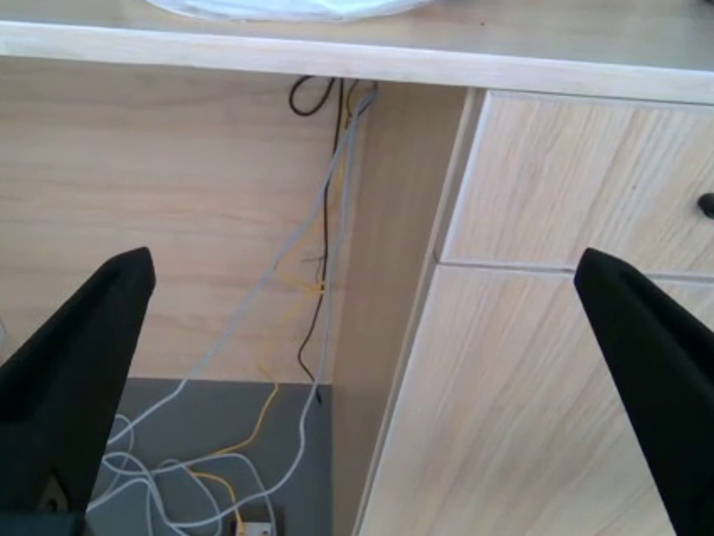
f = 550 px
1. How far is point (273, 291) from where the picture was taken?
approx. 37.5in
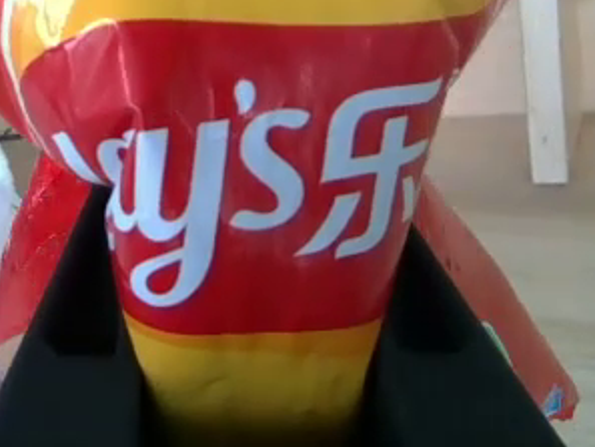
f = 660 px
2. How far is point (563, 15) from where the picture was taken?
approx. 15.0in
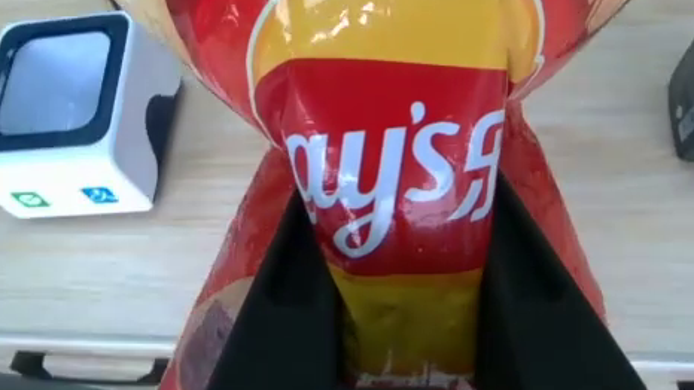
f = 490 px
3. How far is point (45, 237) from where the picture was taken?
approx. 12.4in
